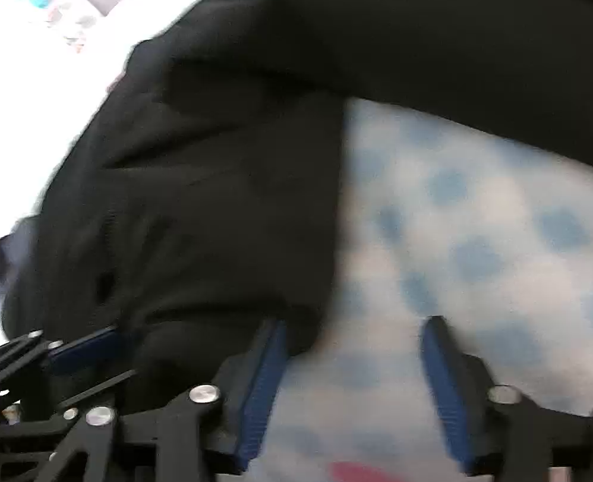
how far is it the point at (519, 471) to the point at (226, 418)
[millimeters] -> The direct distance between the point at (519, 471) and the point at (226, 418) works out to 62 mm.
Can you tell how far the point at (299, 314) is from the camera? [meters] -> The point at (299, 314) appears at a camera distance of 0.136 m.
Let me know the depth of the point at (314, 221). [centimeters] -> The distance from the camera to the point at (314, 221) is 14.6 cm.
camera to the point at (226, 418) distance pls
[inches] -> In camera coordinates, the point at (226, 418) has a depth of 2.9 in.
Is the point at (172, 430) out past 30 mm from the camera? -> yes
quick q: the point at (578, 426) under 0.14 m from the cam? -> yes
